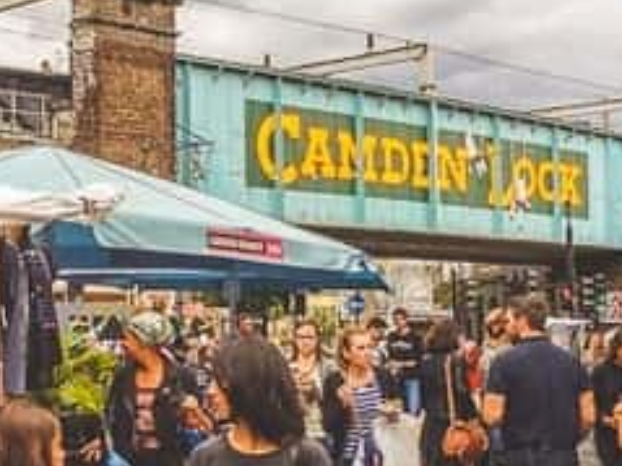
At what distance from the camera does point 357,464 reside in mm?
9209

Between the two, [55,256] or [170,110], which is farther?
[170,110]

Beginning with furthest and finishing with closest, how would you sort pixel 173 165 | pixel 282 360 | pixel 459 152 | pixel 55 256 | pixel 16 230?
1. pixel 459 152
2. pixel 173 165
3. pixel 55 256
4. pixel 16 230
5. pixel 282 360

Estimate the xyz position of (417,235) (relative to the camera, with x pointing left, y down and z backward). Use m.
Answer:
(-2.02, 0.06, -27.70)

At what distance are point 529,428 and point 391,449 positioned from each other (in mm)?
2326

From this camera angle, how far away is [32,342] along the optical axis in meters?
8.27

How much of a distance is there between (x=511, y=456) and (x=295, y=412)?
168 inches

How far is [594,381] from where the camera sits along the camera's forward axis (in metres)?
12.0

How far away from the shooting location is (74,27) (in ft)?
72.2

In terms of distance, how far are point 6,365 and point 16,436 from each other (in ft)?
11.0

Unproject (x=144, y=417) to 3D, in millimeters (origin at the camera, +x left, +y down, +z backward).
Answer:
(976, 1091, -8097)

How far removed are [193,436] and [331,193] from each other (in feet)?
54.7

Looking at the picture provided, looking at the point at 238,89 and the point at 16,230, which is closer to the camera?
the point at 16,230

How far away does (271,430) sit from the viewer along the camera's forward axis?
4.51 metres

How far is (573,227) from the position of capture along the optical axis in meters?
31.8

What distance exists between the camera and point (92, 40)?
2177cm

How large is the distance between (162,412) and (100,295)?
49.4 feet

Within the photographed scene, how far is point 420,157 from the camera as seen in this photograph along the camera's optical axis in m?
27.6

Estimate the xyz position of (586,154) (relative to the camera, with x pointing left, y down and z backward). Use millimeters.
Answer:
(-5974, -1717, -32171)

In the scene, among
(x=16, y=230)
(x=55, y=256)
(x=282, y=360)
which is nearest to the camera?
(x=282, y=360)

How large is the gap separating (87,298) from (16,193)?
1604cm

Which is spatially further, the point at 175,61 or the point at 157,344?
the point at 175,61

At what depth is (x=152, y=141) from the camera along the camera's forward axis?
2243cm
